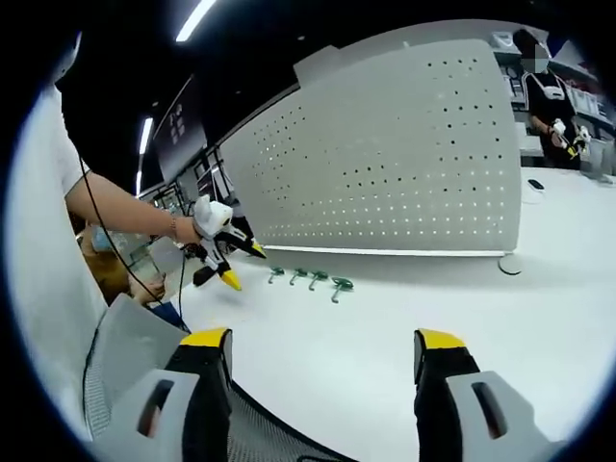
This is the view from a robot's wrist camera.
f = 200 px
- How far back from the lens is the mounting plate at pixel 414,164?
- Around 0.293 metres.
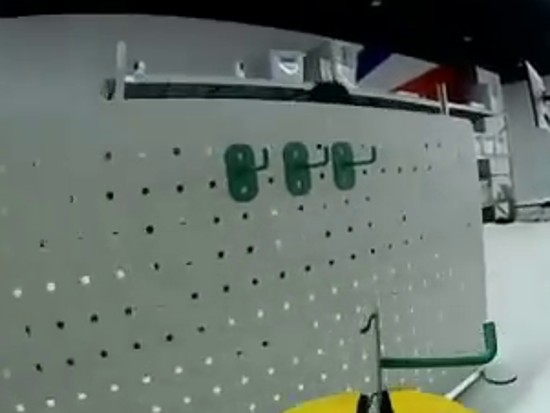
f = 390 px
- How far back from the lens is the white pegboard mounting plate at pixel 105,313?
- Around 0.241 metres.
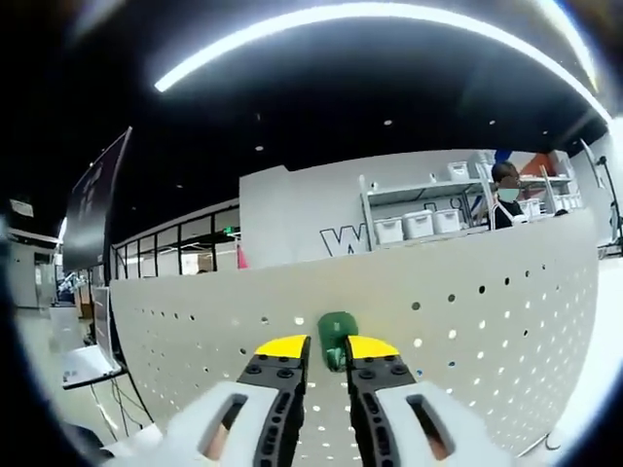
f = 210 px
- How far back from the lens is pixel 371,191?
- Around 2.058 metres.
